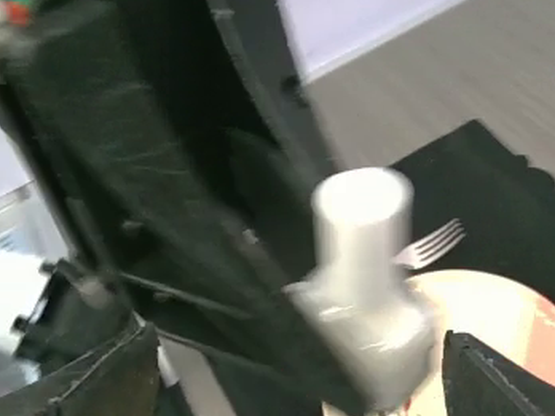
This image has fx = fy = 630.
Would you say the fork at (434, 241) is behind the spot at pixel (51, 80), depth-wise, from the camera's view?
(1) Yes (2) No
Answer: (1)
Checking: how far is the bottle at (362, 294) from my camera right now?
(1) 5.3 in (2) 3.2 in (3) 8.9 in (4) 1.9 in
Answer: (1)
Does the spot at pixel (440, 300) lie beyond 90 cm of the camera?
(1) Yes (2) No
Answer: (2)
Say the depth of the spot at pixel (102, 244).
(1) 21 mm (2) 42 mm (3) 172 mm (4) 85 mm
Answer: (3)
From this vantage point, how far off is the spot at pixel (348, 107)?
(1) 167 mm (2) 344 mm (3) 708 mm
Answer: (3)
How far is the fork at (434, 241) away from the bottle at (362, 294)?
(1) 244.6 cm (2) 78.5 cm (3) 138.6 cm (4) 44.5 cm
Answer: (4)
